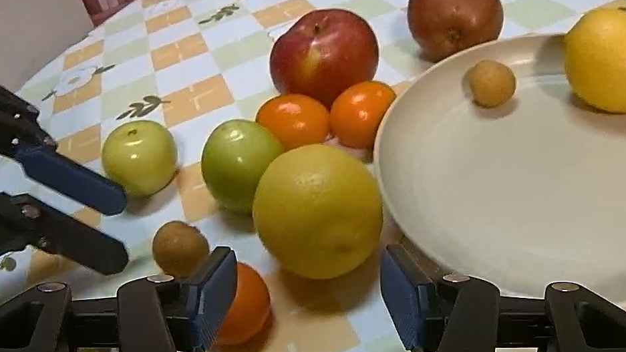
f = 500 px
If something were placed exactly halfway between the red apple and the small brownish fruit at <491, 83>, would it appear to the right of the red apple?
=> yes
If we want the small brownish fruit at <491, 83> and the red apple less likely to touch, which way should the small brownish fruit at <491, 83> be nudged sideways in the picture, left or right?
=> right
